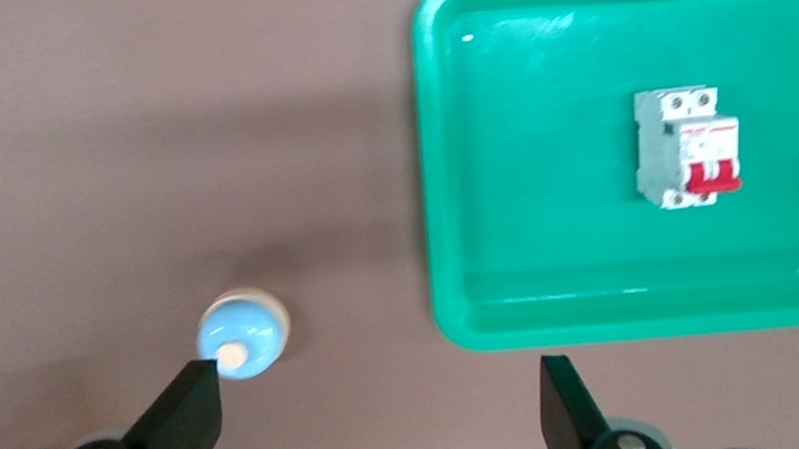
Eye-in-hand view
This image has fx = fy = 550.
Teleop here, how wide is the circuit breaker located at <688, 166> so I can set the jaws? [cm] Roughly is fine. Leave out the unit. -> 6
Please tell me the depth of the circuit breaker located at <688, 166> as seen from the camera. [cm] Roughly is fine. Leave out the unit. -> 33
